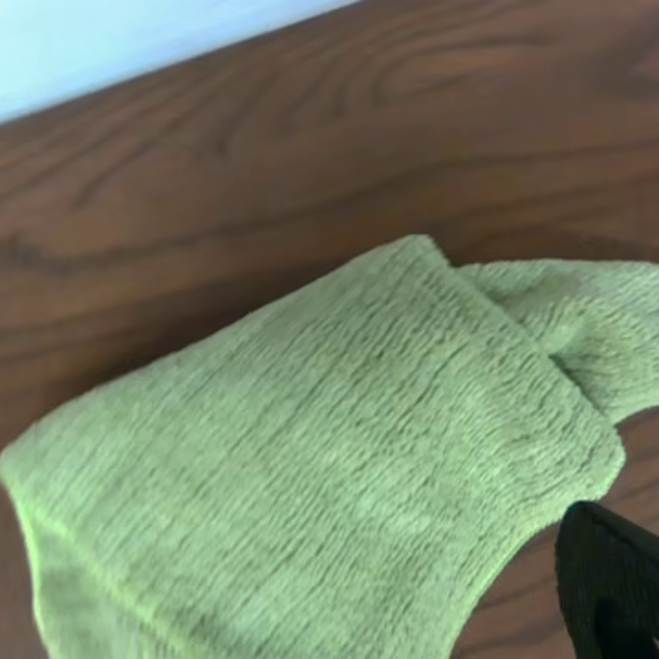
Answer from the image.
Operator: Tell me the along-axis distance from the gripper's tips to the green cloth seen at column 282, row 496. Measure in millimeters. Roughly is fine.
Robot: 89 mm.
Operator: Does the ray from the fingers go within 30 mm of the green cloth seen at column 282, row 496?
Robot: Nope.
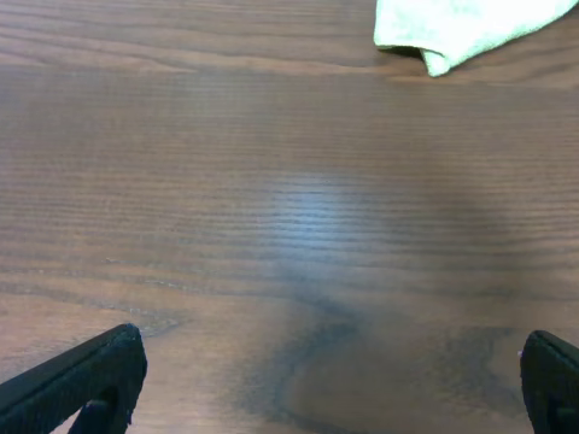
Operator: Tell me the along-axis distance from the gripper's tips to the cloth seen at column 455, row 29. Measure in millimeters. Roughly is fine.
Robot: 245 mm.
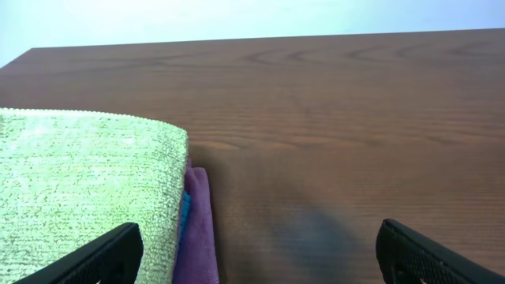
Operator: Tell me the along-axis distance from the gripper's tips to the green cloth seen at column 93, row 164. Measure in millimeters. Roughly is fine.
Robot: 68 mm.
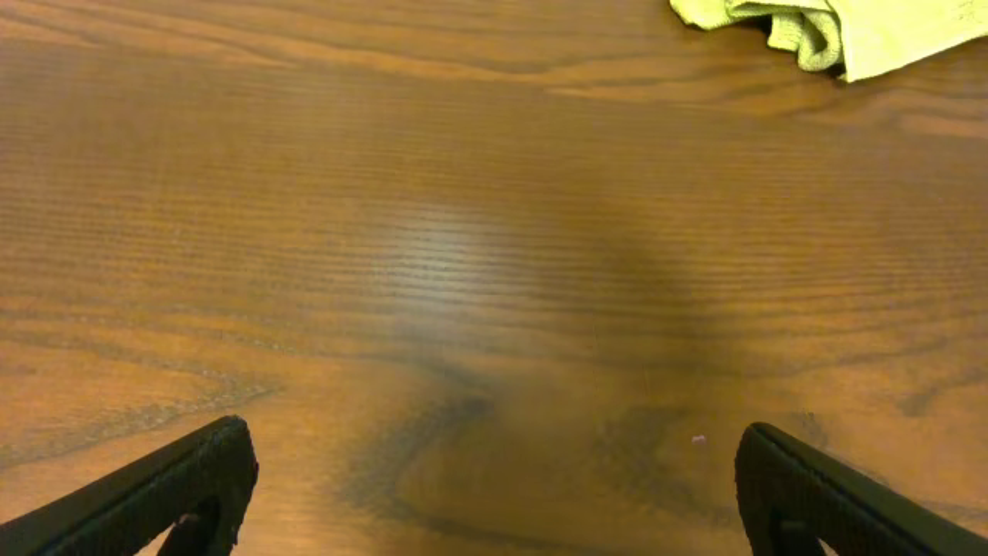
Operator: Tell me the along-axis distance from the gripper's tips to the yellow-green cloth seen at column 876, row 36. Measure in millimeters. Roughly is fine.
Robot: 274 mm.
